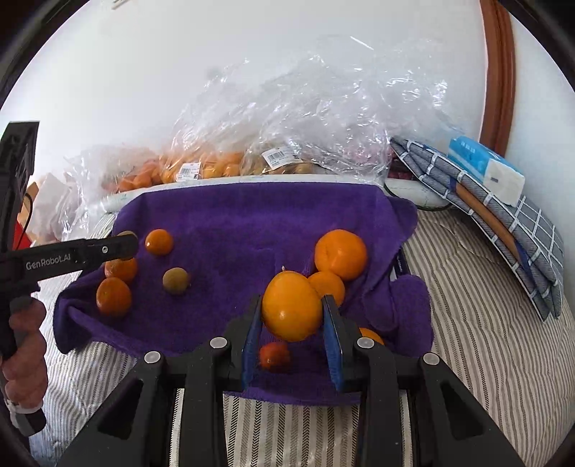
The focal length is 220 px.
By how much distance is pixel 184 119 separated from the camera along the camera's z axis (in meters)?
0.334

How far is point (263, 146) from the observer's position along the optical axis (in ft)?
1.009

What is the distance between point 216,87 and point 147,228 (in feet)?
0.884

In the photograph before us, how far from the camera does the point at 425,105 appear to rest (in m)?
0.157

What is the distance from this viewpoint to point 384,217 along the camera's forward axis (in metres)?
0.197

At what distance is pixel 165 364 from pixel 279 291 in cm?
6.5

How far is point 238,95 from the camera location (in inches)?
12.26

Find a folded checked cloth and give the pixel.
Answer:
(503, 215)

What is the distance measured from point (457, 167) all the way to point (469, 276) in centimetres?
12.5

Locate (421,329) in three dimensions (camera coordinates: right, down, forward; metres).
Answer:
(0.081, 0.053, 0.114)

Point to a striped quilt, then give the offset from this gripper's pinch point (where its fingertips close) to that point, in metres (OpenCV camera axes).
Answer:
(467, 323), offset (0.153, 0.033, 0.010)

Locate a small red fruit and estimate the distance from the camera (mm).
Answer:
[274,355], 120 mm

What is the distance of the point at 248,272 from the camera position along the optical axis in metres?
0.191

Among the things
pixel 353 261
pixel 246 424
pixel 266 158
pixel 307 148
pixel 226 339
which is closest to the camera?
pixel 226 339

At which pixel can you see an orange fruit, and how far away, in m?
[292, 305], 0.103 m

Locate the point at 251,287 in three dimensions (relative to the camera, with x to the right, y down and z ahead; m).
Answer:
(-0.033, 0.036, 0.179)

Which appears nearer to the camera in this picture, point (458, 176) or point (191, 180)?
point (458, 176)

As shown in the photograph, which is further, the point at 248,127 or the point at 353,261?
the point at 248,127

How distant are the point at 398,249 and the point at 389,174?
0.162m

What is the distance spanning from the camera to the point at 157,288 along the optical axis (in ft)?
0.608

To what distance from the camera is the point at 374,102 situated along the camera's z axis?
209 millimetres

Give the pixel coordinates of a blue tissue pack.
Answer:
(484, 172)
